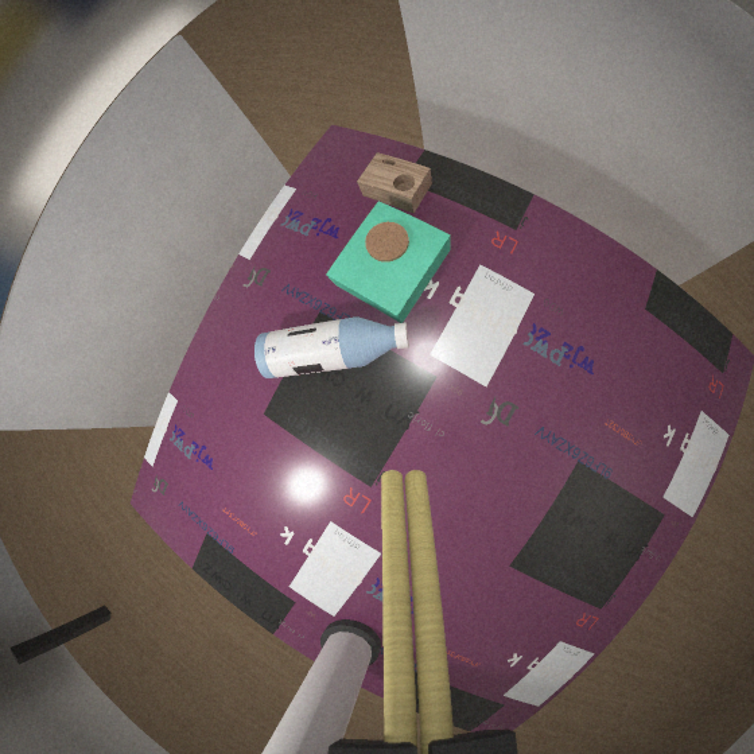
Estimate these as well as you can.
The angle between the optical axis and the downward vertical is 12 degrees.
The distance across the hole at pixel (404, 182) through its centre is 3.0 centimeters.
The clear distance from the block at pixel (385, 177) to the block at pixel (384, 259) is 2.2 centimeters.
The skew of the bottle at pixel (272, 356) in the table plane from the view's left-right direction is 6 degrees.
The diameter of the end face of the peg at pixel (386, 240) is 5.4 centimeters.
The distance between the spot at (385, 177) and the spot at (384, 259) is 13.5 centimeters.
